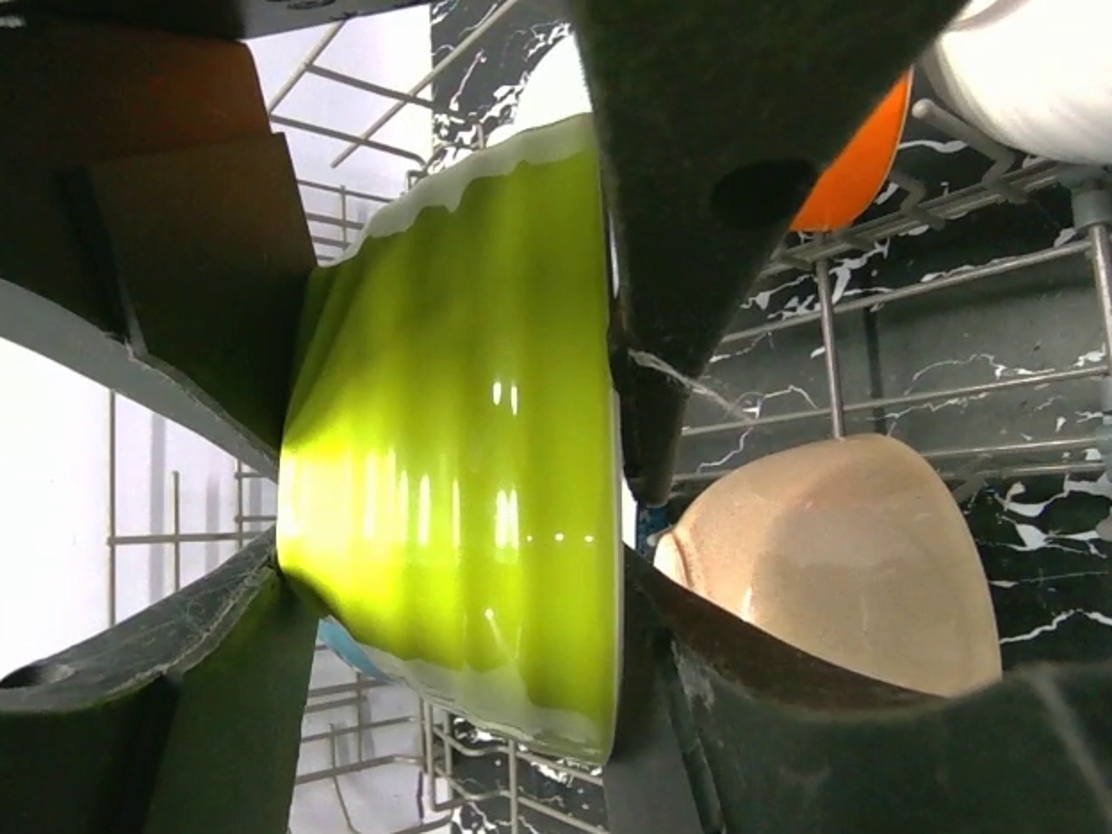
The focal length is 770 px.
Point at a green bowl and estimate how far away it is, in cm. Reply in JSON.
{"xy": [469, 392], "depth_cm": 9.5}
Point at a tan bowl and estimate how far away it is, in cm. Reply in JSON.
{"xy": [833, 560], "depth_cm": 19.4}
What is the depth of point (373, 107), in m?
0.60
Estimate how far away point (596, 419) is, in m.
0.09
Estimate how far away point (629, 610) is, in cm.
10.0
